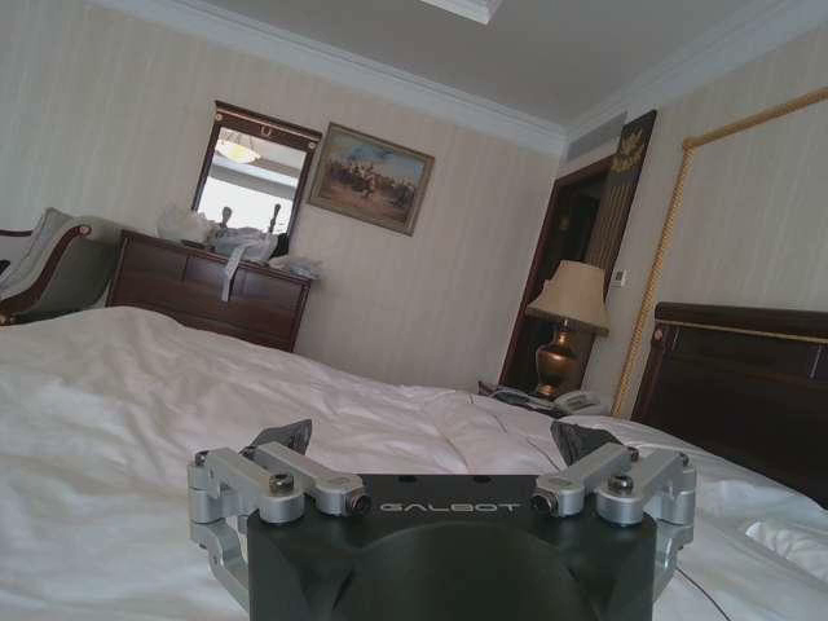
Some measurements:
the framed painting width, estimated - 0.8 m
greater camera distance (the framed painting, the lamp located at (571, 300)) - the framed painting
